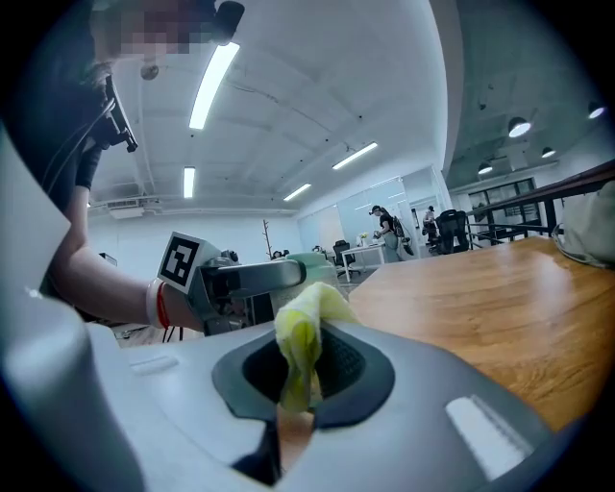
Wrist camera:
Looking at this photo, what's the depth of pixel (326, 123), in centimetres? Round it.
About 274 centimetres

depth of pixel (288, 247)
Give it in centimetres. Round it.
About 573 centimetres

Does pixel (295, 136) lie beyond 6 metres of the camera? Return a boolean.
False

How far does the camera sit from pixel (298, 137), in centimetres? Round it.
About 309 centimetres

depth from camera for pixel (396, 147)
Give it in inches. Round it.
About 123 inches

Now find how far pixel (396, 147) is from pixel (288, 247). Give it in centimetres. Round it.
About 491 centimetres

